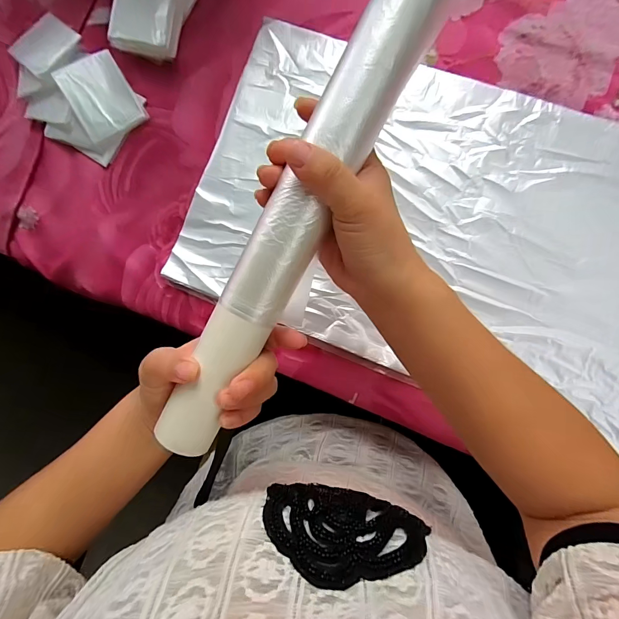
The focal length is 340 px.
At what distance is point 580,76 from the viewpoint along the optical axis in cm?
33.7

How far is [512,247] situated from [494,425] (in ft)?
0.617

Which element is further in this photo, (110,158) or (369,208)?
(110,158)

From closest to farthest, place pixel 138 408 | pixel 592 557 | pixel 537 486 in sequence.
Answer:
pixel 592 557 → pixel 537 486 → pixel 138 408

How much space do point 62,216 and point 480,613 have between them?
0.494 metres

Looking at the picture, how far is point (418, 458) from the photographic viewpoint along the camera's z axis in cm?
37.6

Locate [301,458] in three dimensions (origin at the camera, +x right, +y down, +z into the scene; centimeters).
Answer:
(-0.9, 15.4, 35.2)

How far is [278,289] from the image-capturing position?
0.213m

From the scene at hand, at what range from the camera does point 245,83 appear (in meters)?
0.365

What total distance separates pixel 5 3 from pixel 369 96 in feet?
1.600

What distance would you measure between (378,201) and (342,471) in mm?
251

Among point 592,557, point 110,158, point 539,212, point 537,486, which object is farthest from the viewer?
point 110,158

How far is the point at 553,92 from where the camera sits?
0.338 m

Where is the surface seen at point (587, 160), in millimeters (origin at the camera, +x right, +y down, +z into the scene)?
(261, -140, 328)

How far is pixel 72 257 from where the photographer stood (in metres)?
0.384

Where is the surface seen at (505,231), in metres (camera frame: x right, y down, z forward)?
(0.189, -0.074, 0.333)

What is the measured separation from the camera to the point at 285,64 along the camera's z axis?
1.190ft

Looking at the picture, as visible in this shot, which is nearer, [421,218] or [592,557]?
[592,557]

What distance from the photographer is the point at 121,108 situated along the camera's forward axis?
1.212 ft

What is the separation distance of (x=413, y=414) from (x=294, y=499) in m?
0.162

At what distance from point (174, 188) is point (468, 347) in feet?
1.097

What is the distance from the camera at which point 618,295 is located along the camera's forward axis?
31.7cm

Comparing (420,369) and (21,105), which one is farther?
(21,105)
